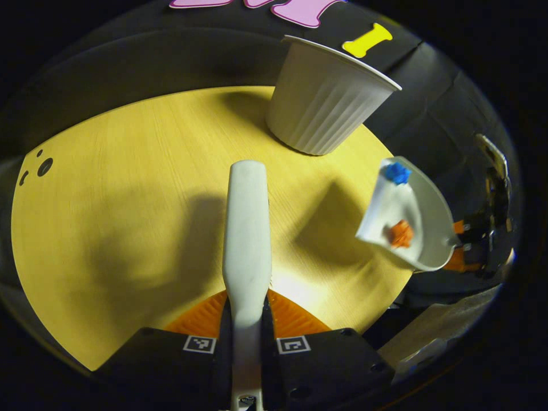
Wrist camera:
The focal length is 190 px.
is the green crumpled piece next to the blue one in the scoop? it's orange, not green
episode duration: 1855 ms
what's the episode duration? The episode duration is 1855 ms.
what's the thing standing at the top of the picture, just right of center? white ribbed bin or cup
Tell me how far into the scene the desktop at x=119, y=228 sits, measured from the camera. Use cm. About 15.4 centimeters.
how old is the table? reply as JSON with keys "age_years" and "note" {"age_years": null, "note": "can't tell the table's age from a photo"}
